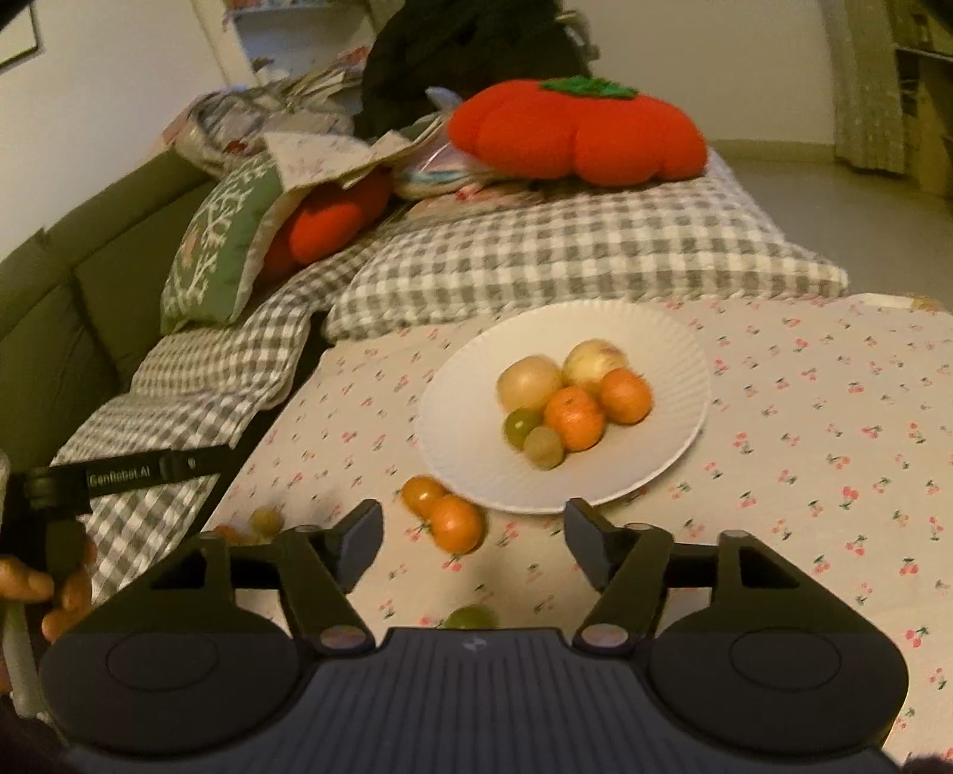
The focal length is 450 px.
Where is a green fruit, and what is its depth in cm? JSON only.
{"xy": [521, 423], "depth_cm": 29.5}
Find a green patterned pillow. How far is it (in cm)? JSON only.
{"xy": [223, 248], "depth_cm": 52.8}
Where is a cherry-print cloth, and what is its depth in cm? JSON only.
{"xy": [822, 450], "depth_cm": 23.3}
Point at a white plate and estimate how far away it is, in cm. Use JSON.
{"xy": [464, 447], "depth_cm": 30.9}
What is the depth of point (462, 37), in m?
0.898
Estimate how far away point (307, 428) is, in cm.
44.4
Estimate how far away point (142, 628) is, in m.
0.047
